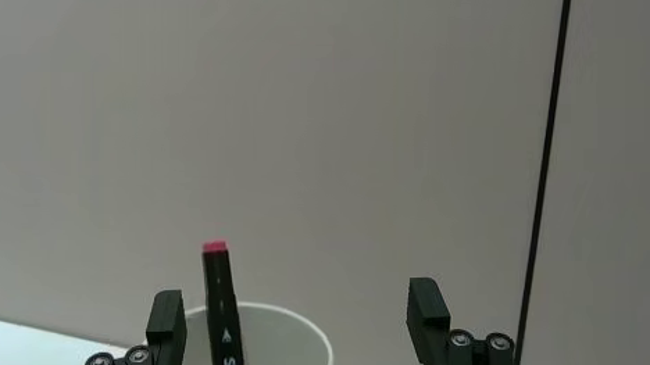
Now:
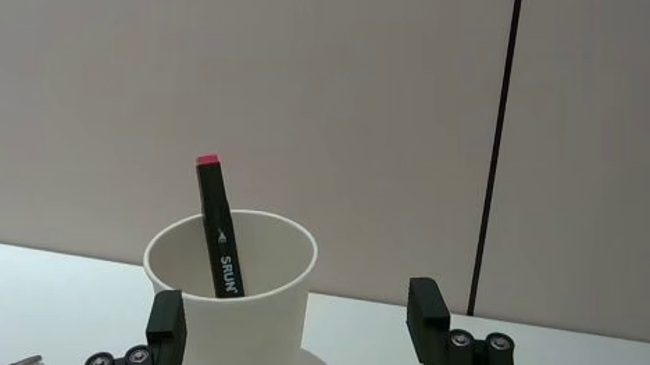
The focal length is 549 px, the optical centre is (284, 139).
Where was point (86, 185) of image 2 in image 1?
[89, 262]
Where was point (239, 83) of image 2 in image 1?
[254, 162]
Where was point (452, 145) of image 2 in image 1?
[483, 235]
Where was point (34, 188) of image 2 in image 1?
[35, 263]
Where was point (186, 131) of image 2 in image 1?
[197, 209]
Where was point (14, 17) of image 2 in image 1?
[27, 86]
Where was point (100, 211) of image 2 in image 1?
[102, 291]
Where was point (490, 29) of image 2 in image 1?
[525, 112]
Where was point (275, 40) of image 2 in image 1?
[293, 118]
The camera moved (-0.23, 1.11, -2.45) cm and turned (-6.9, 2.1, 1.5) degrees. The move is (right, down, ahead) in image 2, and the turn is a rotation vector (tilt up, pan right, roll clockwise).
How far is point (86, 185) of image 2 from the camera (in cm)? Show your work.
In image 1: (89, 262)
Lens distortion: small
Corrected for the turn = (89, 262) rotated by (6.9, -2.1, -1.5) degrees = (73, 201)
Disparity in y = 201 - 185 = 16 px
Pixels from centre = 201 - 139 = 62 px
Depth = (focal length × move down - pixels from centre × move ahead) / disparity = (549 × 1.11 - 62 × (-2.45)) / 16 = (609.39 - (-151.9)) / 16 = 761.29 / 16 = 47.6 cm
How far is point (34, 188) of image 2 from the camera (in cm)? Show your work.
In image 1: (35, 263)
Lens distortion: small
Corrected for the turn = (35, 263) rotated by (6.9, -2.1, -1.5) degrees = (18, 203)
Disparity in x = 18 - 34 = -16 px
Pixels from centre = 18 - 284 = -266 px
Depth = (focal length × move right - pixels from centre × move ahead) / disparity = (549 × (-0.23) - (-266) × (-2.45)) / (-16) = (-126.27 - 651.7) / (-16) = -777.97 / (-16) = 48.6 cm
